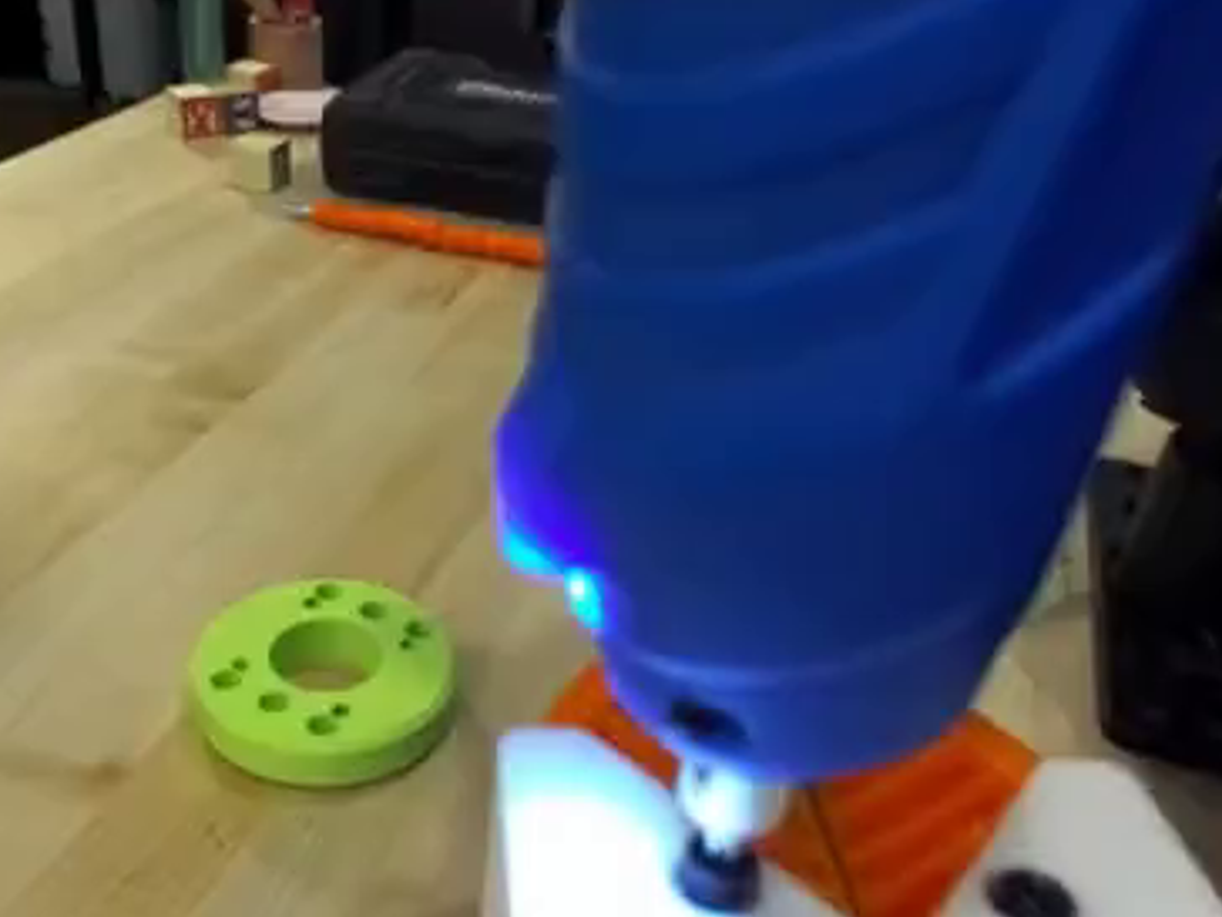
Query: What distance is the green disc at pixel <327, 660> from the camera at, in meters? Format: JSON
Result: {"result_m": 0.425}
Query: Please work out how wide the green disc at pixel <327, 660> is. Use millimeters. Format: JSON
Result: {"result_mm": 86}
